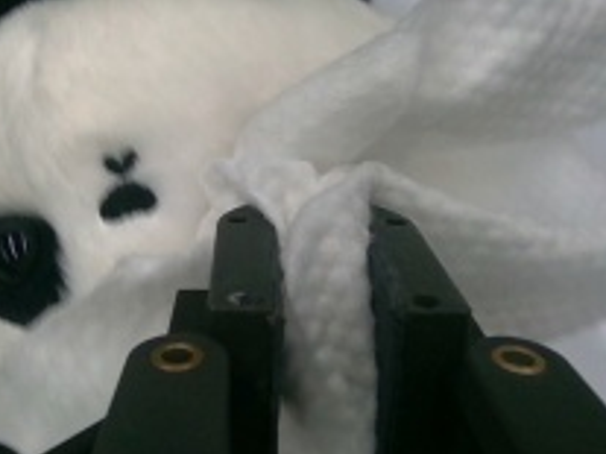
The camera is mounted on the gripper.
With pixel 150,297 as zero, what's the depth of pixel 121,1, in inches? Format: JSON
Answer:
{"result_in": 1.3}
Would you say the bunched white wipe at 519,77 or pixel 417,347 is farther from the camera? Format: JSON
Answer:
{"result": "bunched white wipe at 519,77"}
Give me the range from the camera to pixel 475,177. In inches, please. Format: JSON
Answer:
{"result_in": 4.7}
